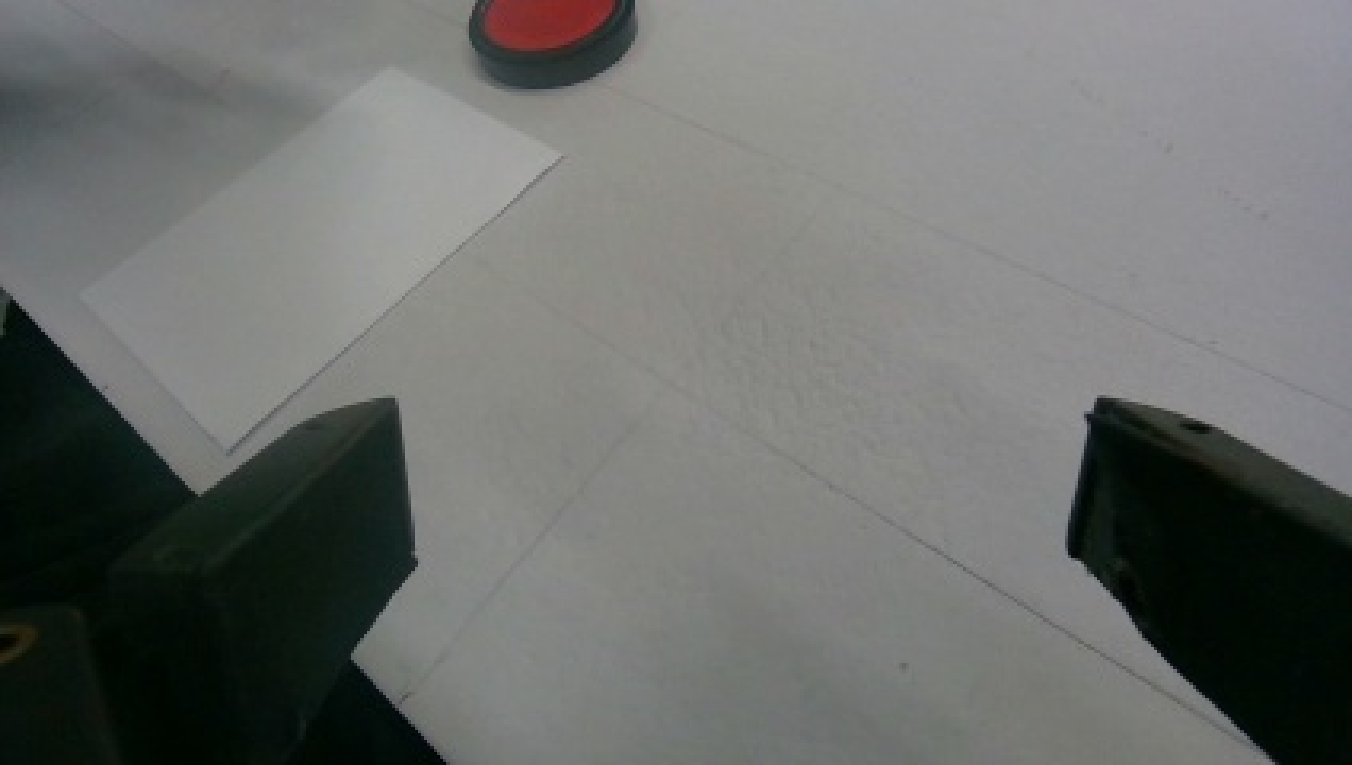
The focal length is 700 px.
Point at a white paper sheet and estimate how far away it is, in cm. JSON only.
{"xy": [259, 285], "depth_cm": 23.9}
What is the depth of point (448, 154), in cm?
26.2
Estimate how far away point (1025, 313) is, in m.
0.200
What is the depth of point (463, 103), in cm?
27.6
